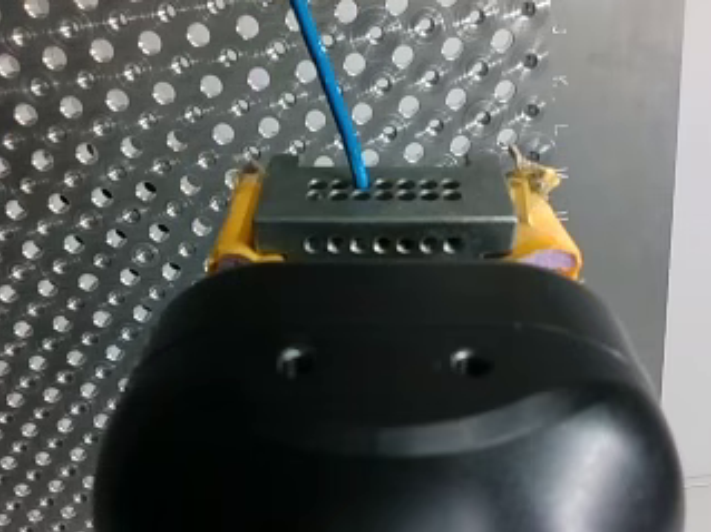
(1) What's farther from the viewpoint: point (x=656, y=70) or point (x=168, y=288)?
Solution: point (x=168, y=288)
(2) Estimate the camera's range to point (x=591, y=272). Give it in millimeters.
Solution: 319
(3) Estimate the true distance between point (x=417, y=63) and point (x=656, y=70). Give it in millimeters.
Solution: 99
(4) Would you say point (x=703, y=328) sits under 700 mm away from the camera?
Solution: No.
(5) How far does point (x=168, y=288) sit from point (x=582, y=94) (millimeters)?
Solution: 207
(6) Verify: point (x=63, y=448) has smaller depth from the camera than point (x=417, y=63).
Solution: No.
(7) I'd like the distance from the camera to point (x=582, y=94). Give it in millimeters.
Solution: 282
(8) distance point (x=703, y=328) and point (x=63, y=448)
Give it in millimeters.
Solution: 882
